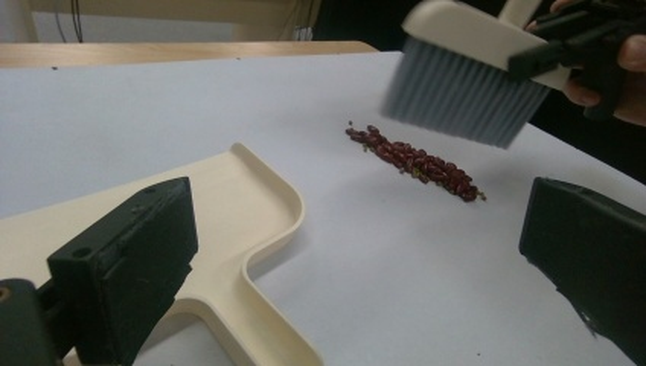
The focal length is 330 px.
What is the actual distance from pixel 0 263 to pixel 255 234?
12.7 cm

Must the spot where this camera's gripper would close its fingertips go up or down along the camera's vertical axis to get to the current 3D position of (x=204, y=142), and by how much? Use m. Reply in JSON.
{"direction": "up", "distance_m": 0.037}

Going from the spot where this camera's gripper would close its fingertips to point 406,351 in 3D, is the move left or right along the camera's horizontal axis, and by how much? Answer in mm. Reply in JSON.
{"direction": "right", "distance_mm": 38}

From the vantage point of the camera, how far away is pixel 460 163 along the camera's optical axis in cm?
38.5

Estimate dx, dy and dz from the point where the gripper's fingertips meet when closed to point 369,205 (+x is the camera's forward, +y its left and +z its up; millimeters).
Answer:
(169, -29, -17)

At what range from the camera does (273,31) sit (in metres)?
1.731

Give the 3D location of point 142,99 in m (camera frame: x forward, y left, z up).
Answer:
(0.307, 0.169, 0.078)

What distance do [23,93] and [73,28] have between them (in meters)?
1.254

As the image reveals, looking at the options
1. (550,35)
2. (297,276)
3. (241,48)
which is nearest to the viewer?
(297,276)

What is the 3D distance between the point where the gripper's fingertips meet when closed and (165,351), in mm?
121

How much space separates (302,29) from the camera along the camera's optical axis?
180.2cm

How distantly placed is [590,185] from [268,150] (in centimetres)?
43.6

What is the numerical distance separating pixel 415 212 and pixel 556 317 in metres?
0.126

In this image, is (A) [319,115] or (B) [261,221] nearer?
(B) [261,221]

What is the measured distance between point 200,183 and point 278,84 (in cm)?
21.4

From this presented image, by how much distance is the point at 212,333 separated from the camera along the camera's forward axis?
0.166 meters

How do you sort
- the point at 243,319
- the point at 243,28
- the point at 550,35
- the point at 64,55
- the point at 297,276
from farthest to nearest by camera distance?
the point at 243,28, the point at 64,55, the point at 550,35, the point at 297,276, the point at 243,319

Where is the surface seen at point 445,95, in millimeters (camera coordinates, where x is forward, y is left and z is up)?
(276, -102, 73)

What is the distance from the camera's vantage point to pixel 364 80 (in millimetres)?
513

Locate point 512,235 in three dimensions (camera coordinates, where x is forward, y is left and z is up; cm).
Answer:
(30.3, -17.4, -4.8)

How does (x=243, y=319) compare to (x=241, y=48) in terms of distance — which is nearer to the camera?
(x=243, y=319)

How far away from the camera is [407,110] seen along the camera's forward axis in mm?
274

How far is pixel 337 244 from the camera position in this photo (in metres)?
0.237

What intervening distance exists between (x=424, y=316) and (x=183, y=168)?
0.651 ft

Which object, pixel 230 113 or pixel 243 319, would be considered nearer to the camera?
pixel 243 319

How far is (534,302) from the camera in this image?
24.6 cm

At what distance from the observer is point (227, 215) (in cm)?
22.5
